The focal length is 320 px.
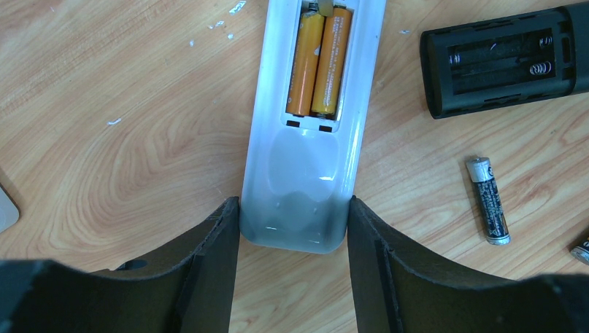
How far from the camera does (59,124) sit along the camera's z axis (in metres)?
0.15

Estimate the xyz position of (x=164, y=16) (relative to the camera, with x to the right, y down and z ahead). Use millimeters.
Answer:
(-60, -70, 146)

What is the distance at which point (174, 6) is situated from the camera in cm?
14.5

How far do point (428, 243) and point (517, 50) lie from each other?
0.10m

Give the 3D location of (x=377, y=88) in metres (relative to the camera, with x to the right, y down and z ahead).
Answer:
(0.040, -0.037, 0.149)

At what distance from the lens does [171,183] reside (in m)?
0.15

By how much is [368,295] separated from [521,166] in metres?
0.11

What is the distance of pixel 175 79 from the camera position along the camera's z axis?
5.82 inches

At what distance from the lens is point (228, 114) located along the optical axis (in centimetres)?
15.0

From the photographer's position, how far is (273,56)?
0.13 m

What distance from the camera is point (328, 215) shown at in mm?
138

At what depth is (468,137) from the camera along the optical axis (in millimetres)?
152

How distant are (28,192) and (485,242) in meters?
0.23

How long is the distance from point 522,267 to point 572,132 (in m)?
0.07

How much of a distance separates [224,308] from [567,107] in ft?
0.59

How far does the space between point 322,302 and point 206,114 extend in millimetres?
109

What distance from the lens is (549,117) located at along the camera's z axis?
0.15m

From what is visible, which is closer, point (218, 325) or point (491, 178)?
point (218, 325)

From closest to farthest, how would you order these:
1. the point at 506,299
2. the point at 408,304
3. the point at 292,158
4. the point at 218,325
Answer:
1. the point at 506,299
2. the point at 408,304
3. the point at 218,325
4. the point at 292,158

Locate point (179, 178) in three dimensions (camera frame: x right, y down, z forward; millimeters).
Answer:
(-55, 6, 152)

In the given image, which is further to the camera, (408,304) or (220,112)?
(220,112)

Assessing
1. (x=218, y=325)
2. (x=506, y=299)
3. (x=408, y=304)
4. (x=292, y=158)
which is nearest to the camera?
(x=506, y=299)

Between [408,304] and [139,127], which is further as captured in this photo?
[139,127]
